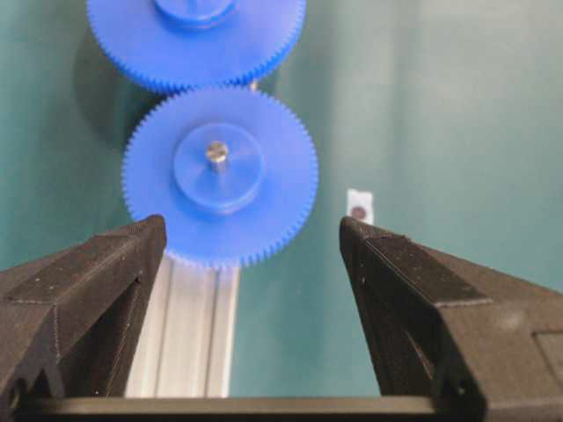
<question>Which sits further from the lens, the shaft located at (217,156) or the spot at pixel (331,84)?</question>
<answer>The spot at pixel (331,84) is the more distant one.</answer>
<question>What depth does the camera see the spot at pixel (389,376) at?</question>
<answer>Estimated at 130 mm.</answer>
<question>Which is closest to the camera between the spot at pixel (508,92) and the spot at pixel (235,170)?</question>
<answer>The spot at pixel (235,170) is in front.</answer>
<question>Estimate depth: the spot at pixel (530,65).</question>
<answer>I'd estimate 445 mm.</answer>
